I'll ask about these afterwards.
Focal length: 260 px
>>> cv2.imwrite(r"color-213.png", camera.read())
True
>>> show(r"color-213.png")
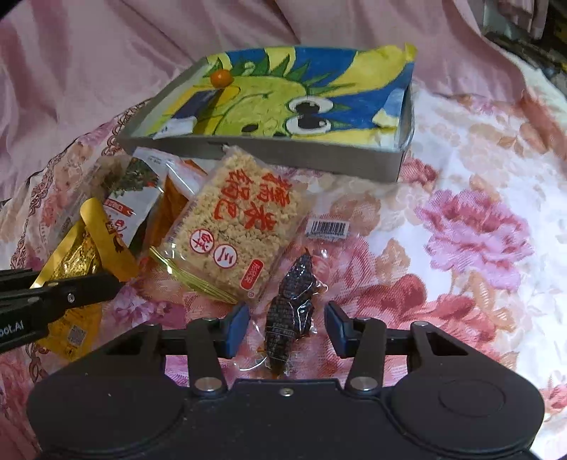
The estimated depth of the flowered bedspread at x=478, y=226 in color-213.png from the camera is 18.3 cm.
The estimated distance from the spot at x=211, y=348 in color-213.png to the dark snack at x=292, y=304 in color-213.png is 10.7 cm.
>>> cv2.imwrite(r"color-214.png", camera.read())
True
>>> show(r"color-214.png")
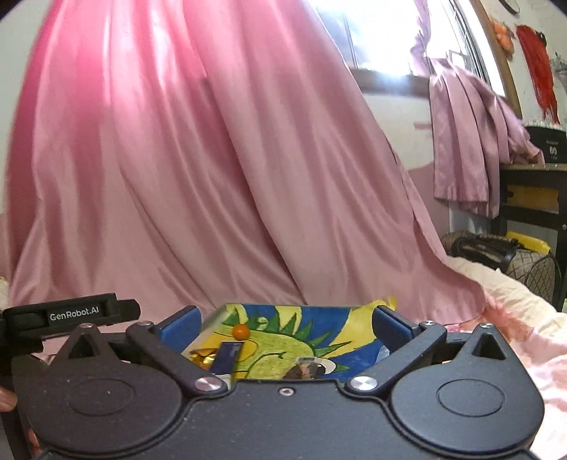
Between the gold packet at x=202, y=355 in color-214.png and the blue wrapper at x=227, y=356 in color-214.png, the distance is 5.8 cm.
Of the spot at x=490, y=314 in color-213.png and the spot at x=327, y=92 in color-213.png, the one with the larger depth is the spot at x=327, y=92 in color-213.png.
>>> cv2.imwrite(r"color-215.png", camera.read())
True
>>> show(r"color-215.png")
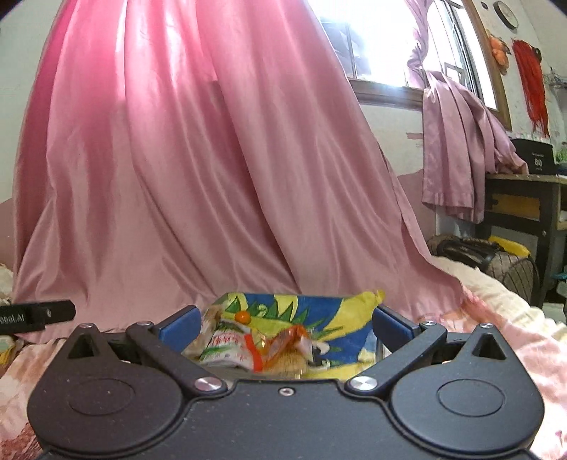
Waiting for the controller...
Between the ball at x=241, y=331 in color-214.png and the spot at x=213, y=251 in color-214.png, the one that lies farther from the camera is the spot at x=213, y=251 in color-214.png.
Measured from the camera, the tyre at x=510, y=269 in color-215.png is 44.4 cm away.
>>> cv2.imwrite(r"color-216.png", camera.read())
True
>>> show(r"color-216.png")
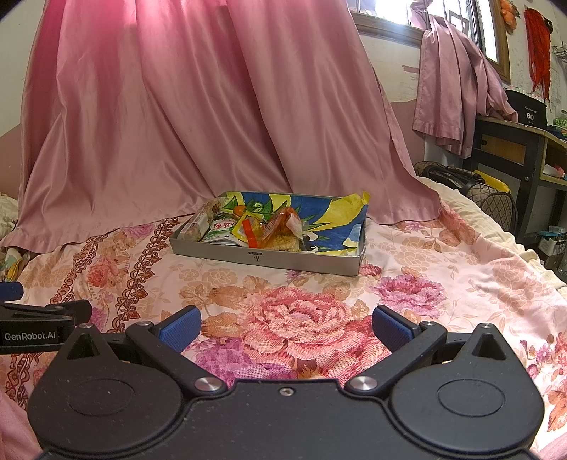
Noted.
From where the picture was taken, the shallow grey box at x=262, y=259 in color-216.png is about 43.1 cm away.
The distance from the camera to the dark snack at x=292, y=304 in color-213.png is 17.6 cm.
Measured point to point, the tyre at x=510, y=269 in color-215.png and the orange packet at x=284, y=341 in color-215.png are 53.3 cm apart.
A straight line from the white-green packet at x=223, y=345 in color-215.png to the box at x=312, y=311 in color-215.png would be 21.4 cm long.
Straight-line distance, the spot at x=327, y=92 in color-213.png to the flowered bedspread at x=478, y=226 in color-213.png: 24.3 cm.
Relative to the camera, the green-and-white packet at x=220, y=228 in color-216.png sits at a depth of 48.5 cm.
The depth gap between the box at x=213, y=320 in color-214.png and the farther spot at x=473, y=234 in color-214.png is 9.8 cm.
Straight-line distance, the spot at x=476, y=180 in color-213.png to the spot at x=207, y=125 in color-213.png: 31.5 cm.
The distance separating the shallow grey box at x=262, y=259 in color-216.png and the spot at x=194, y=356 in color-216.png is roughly 19.8 cm.
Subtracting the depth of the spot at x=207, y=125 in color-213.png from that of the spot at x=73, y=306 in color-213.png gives -18.4 cm.
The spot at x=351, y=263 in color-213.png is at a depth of 18.5 cm.
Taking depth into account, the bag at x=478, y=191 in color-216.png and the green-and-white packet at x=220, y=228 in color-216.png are 62.9 cm apart.
